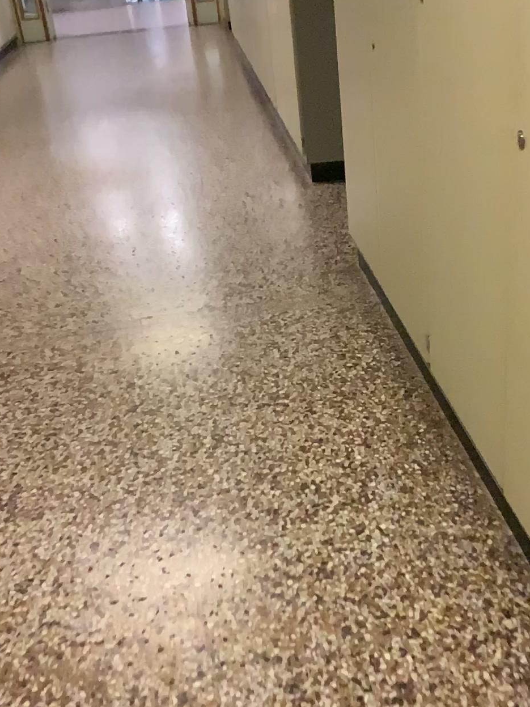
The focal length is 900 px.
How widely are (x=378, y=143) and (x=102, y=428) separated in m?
1.22

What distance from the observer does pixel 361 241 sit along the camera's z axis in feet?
10.4

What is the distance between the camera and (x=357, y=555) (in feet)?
6.96

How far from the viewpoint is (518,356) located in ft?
5.87

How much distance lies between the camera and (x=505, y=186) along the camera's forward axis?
1.74m

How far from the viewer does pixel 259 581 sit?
209cm

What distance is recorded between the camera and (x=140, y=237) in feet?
14.6

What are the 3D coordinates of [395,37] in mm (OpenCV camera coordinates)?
(347, -838, 2421)

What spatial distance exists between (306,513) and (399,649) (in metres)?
0.53

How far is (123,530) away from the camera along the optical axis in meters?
2.33

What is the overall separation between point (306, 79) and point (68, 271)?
1.36m

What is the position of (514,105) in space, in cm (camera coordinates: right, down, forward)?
(45, -45, 163)

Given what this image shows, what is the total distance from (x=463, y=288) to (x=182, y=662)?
1.05m

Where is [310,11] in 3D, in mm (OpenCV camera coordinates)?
(178, -1323, 3560)

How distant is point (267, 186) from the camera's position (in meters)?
4.94

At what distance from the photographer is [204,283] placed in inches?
151

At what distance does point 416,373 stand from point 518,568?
97cm

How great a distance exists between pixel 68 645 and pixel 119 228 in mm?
2945
